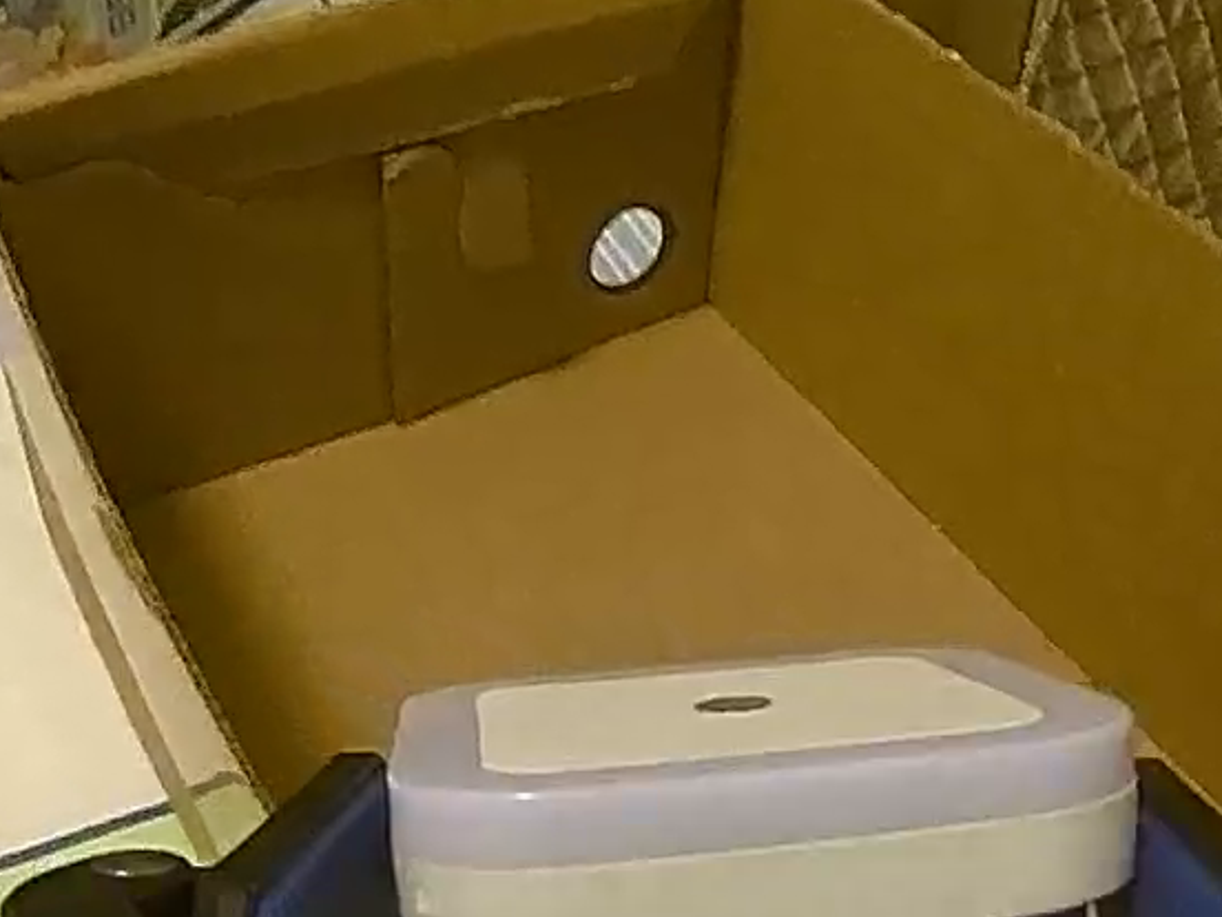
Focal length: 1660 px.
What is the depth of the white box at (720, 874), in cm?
12.9
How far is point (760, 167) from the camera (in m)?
0.46
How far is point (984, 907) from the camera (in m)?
0.12
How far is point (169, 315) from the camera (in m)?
0.39
